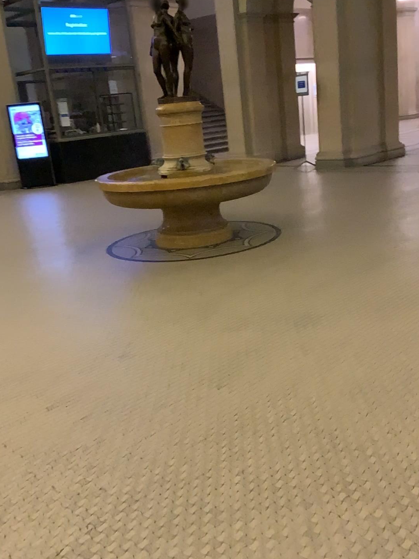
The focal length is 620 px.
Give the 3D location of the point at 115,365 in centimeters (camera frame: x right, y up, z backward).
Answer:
(-56, -52, -377)

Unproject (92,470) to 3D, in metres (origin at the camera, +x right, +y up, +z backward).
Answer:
(-0.50, -0.81, -2.67)

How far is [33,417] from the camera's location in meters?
3.21

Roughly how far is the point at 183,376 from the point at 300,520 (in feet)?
4.65

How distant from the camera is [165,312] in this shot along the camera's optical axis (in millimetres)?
4605

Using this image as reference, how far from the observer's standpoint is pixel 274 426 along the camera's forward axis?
285 cm

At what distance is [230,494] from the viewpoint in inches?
94.3

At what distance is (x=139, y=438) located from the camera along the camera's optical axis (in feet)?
9.47

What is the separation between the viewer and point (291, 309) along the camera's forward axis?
173 inches

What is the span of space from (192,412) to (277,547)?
1.07m

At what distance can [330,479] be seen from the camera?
2.41m

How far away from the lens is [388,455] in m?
2.51

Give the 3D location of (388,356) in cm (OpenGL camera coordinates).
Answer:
(101, -43, -346)

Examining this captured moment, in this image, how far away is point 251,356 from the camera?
3678 millimetres
